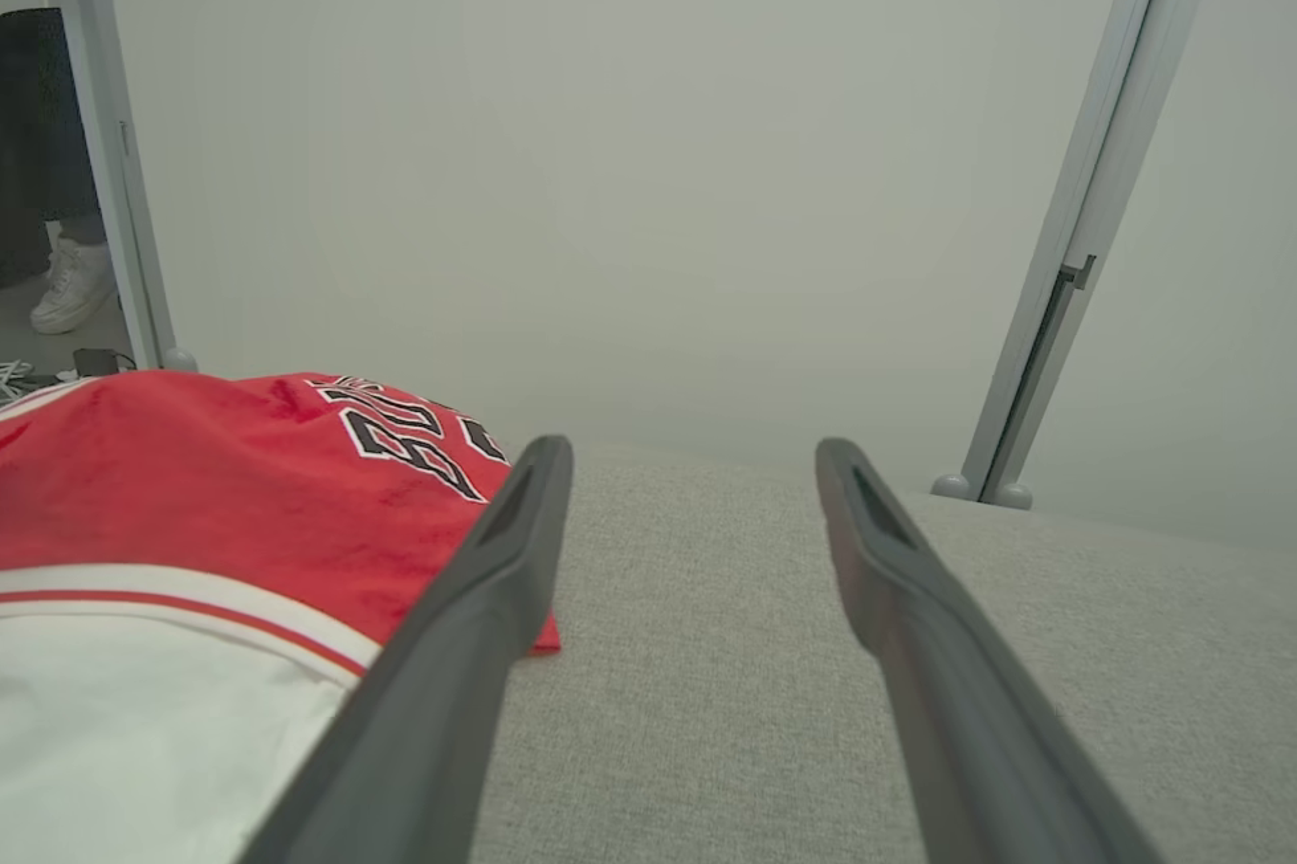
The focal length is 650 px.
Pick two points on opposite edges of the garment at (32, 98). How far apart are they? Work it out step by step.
Real size ≈ 37.6 cm
Endpoints: (15, 11), (57, 217)
Size in pixels = √((57 - 15)² + (217 - 11)²) = 210 px
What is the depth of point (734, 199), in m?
0.644
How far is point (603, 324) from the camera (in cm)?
71.5
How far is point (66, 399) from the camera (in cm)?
22.0
